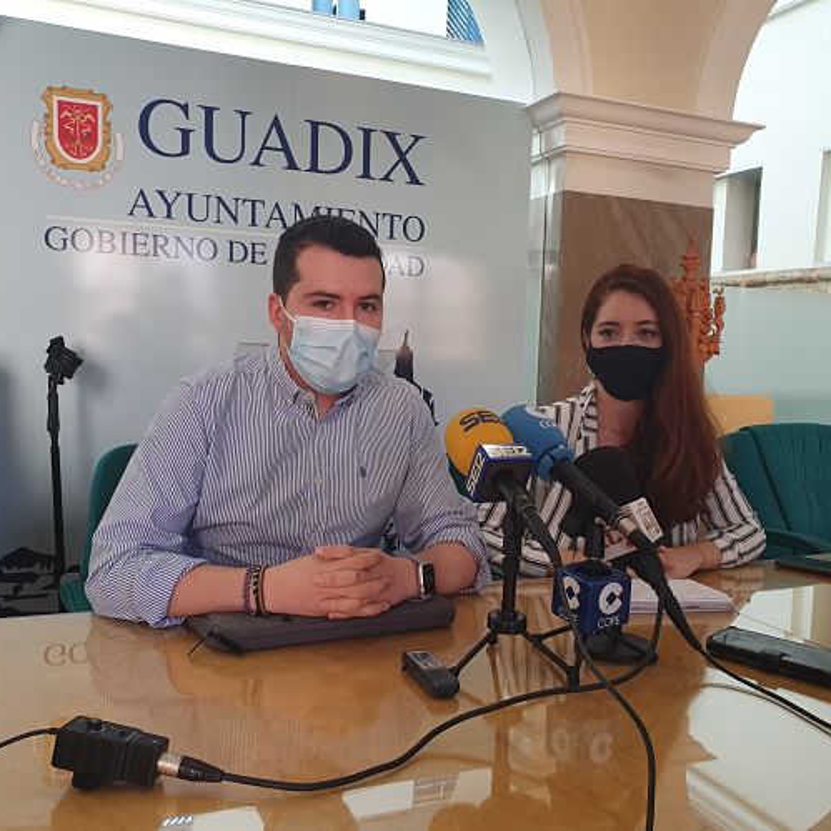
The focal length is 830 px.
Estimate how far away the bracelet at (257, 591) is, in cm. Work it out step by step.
Edges: (259, 567), (258, 615)
Real size ≈ 6.1 cm
Apparent size = sqrt((259 - 258)^2 + (615 - 567)^2) = 48 px
Depth = focal length * real size / apparent size = 830 * 6.1 / 48 = 105.5 cm
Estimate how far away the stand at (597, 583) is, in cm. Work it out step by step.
Edges: (564, 520), (618, 664)
Real size ≈ 18.8 cm
Apparent size = sqrt((618 - 564)^2 + (664 - 520)^2) = 154 px
Depth = focal length * real size / apparent size = 830 * 18.8 / 154 = 101.3 cm
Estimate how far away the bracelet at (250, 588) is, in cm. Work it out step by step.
Edges: (252, 567), (251, 614)
Real size ≈ 5.9 cm
Apparent size = sqrt((252 - 251)^2 + (614 - 567)^2) = 47 px
Depth = focal length * real size / apparent size = 830 * 5.9 / 47 = 104.2 cm
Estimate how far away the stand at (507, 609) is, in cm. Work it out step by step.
Edges: (507, 504), (578, 683)
Real size ≈ 22.0 cm
Apparent size = sqrt((578 - 507)^2 + (683 - 504)^2) = 193 px
Depth = focal length * real size / apparent size = 830 * 22.0 / 193 = 94.6 cm
